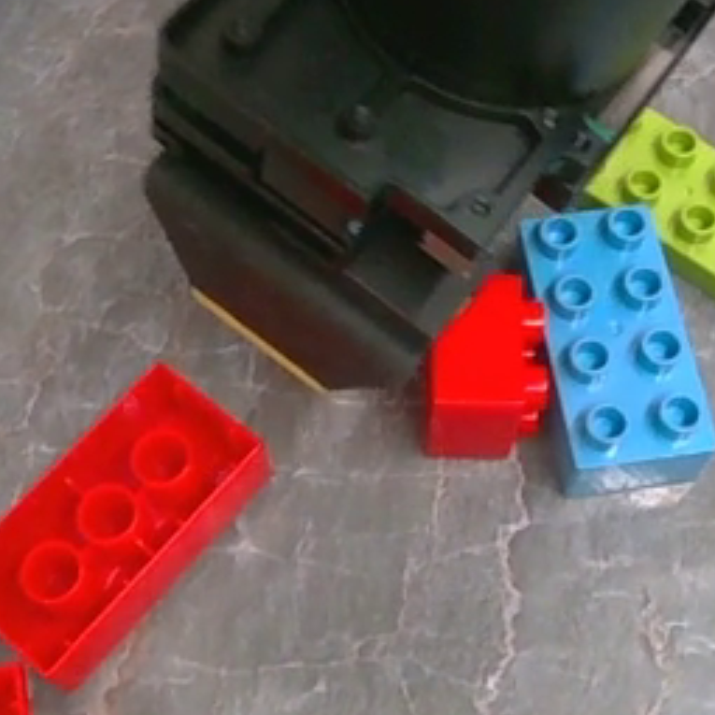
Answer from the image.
[request] Can you estimate how wide the red lego at <164, 472> actually is? Report lengths in centimeters. Format: JSON
[reply] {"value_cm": 3.5}
[request] Grasp planning: width of the light blue lego at <632, 410>? Report lengths in centimeters. Format: JSON
[reply] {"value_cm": 3.1}
[request] how long is the light blue lego at <632, 410> actually, not in the image
Report lengths in centimeters. Format: JSON
[reply] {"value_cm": 6.5}
[request] What's the end-to-end length of the red lego at <164, 472>? Report lengths in centimeters. Format: JSON
[reply] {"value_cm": 6.3}
